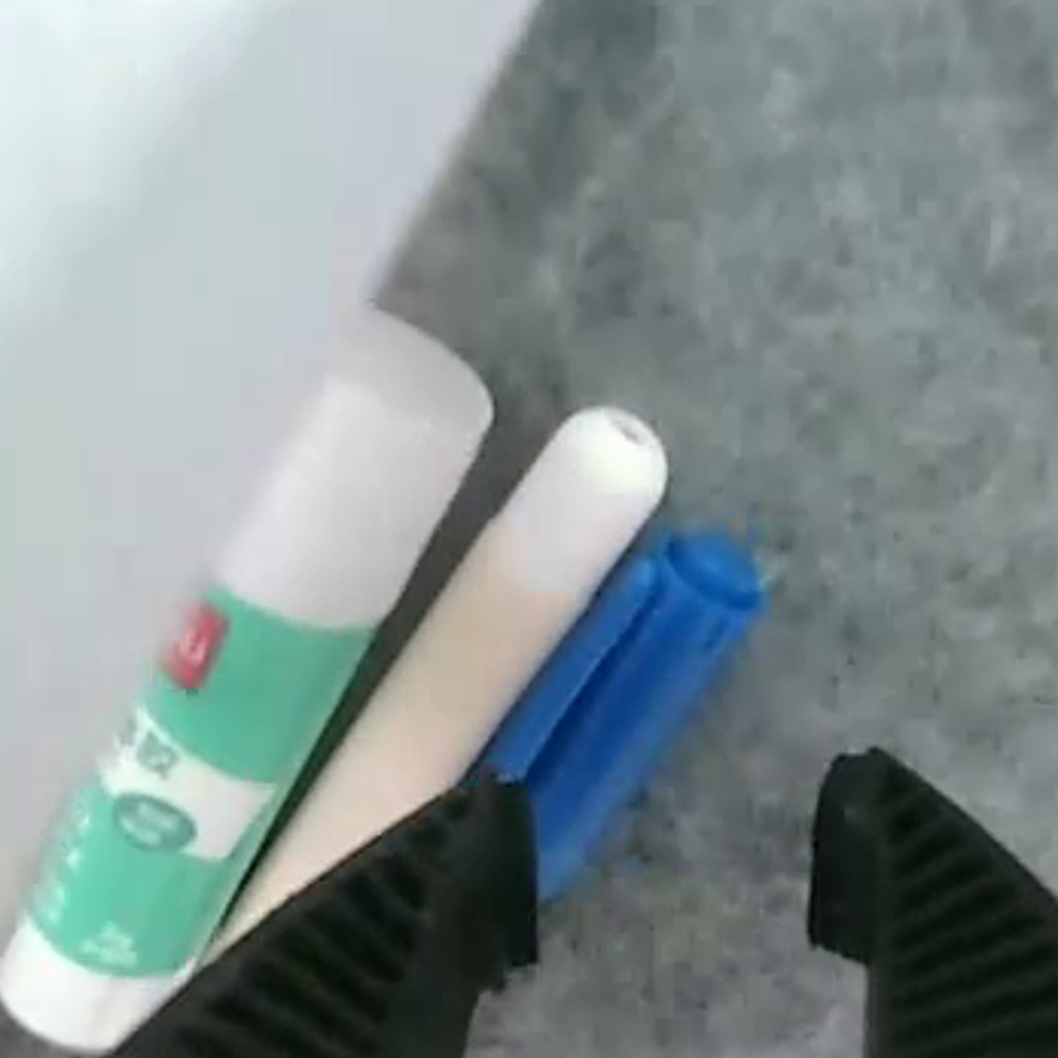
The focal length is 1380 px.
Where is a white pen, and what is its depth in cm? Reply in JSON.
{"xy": [519, 583], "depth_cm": 12.8}
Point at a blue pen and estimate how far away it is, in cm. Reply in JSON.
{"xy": [626, 687], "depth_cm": 13.5}
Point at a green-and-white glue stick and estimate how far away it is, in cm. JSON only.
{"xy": [233, 736], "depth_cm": 12.6}
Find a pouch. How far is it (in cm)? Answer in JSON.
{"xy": [19, 248], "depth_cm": 11.7}
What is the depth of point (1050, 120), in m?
0.11
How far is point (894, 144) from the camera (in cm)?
11.0
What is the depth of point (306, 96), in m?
0.11
